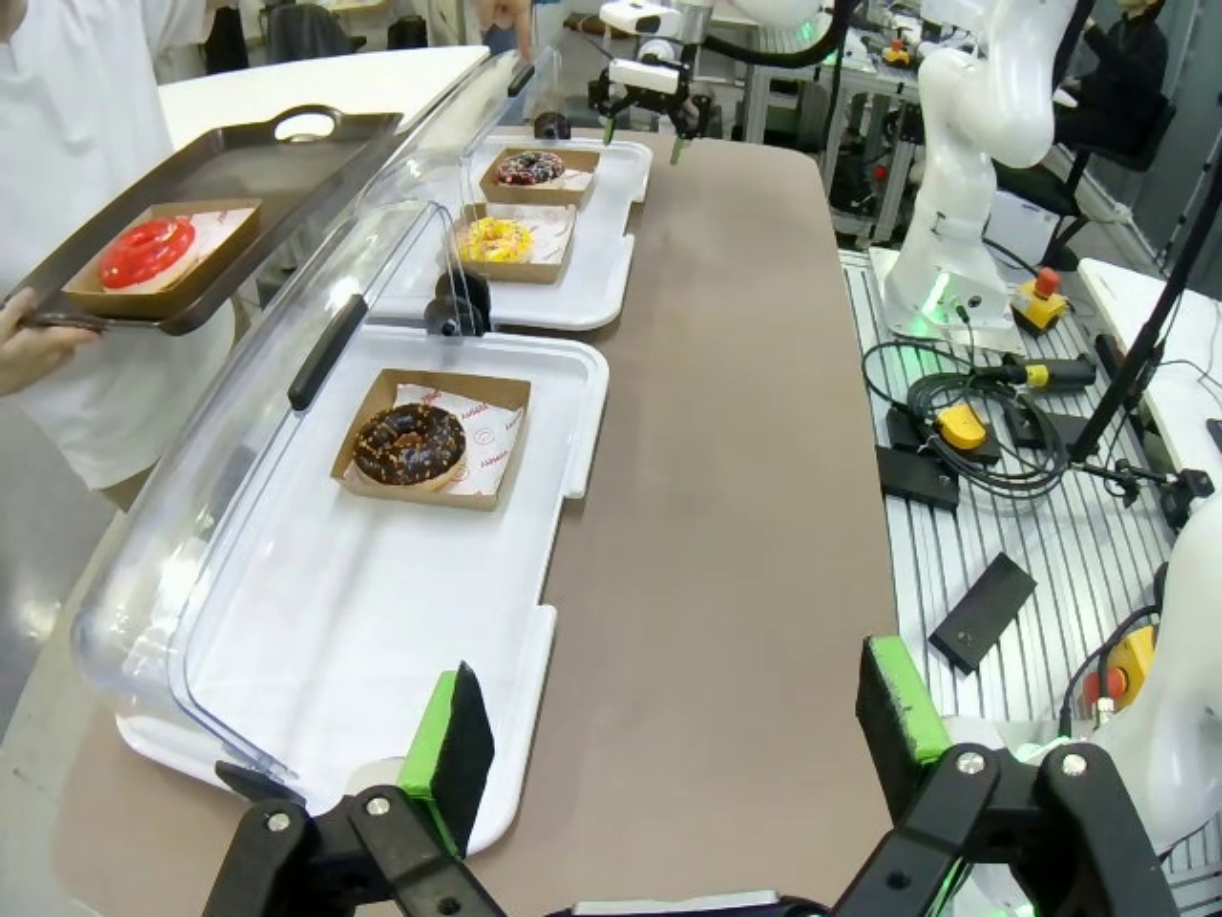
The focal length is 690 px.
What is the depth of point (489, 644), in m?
0.466
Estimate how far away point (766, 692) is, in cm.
45.2
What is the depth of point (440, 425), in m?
0.564
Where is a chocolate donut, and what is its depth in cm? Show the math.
Position in the image: (413, 444)
Edge pixels: (356, 439), (465, 449)
Size in the image = sqrt((465 - 356)^2 + (449 - 439)^2) = 109 px
True size: about 9.1 cm
Depth = focal length * true size / size in the image = 690 * 9.1 / 109 = 57.6 cm
